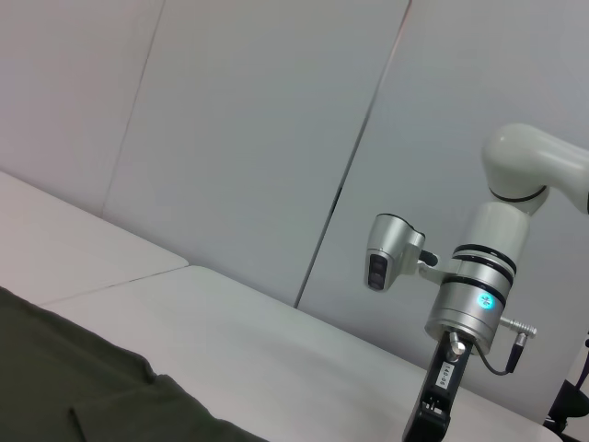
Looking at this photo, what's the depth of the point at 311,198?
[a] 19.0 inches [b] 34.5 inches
b
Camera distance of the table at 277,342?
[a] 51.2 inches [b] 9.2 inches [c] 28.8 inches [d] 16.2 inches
c
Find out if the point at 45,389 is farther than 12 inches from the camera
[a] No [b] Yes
b
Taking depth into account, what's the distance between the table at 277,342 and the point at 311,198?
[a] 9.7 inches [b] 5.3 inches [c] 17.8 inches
a
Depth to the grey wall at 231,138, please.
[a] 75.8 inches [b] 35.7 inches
b
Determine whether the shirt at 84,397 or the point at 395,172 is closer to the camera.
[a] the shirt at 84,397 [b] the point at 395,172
a
